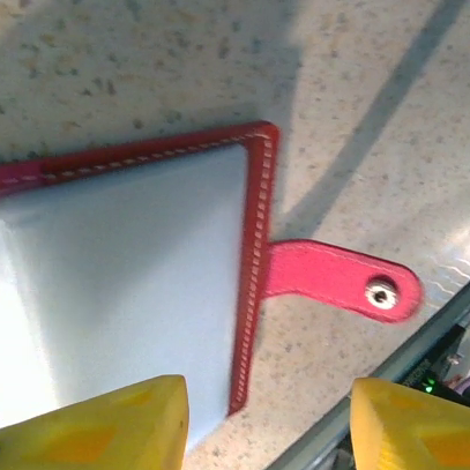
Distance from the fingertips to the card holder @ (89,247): 0.047 m.
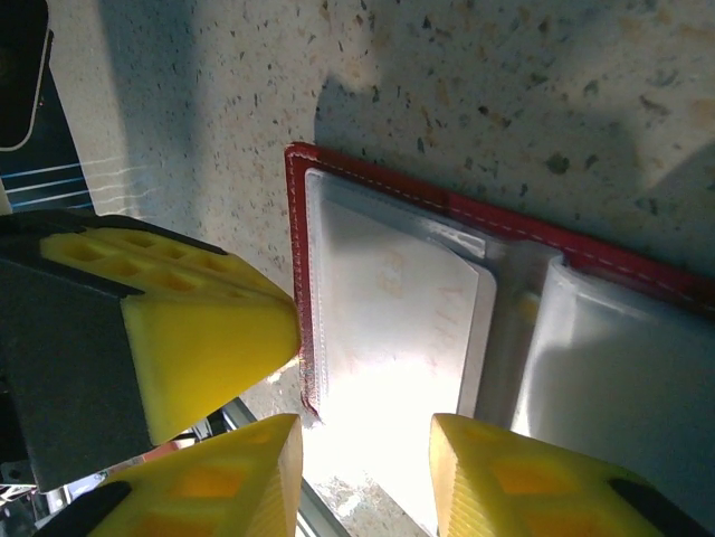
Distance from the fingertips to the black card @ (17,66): 0.129 m.
